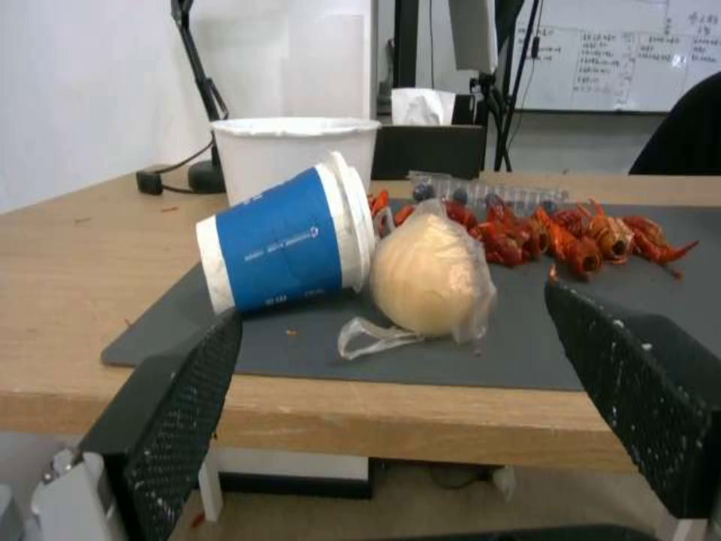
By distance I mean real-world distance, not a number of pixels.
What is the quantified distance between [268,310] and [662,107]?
3029mm

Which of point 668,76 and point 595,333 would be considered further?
point 668,76

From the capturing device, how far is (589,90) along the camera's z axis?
235.0 cm

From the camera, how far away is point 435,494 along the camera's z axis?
1111 mm

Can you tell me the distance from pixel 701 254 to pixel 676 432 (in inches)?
17.24

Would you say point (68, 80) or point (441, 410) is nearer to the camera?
point (441, 410)

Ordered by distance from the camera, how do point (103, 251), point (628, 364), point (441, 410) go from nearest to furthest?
point (628, 364) < point (441, 410) < point (103, 251)

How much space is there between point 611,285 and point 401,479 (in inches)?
37.92

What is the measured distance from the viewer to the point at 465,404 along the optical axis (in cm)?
20.7

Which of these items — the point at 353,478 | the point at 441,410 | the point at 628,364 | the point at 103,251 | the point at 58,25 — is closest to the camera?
the point at 628,364

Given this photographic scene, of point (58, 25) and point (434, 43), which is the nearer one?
point (58, 25)

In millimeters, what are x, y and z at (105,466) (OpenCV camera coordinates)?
(-45, 26, 65)

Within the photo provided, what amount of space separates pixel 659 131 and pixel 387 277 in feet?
6.50

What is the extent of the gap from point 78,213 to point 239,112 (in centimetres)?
37.4

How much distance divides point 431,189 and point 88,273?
398 mm

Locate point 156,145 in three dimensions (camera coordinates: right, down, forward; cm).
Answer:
(-46.3, -22.0, 83.7)

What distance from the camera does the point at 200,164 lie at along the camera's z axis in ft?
2.21

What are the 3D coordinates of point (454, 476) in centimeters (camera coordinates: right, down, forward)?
(30.5, 48.6, 116.7)

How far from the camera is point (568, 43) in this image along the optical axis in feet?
7.48

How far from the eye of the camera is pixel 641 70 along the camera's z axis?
2.30 m

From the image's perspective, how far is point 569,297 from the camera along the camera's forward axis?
10.7 cm

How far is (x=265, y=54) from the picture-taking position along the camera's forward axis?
76.8 cm

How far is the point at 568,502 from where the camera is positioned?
3.579ft
